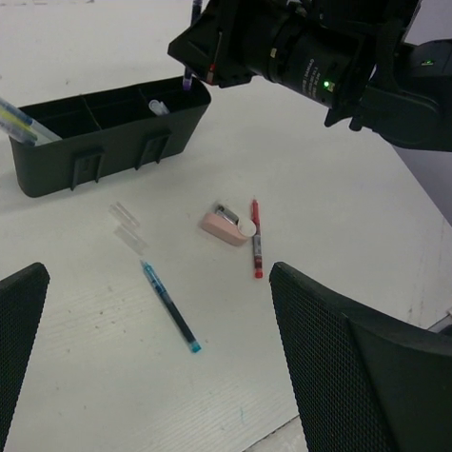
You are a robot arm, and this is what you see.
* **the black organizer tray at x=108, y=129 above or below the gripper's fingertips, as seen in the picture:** Above
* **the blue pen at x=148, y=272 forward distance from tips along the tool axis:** 0.170m
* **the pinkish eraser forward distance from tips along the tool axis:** 0.235m
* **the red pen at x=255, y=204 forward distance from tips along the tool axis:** 0.293m
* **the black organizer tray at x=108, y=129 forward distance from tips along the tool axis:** 0.256m
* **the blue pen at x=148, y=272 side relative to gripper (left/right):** Left
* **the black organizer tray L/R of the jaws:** Left
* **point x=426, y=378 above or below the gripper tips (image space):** Below
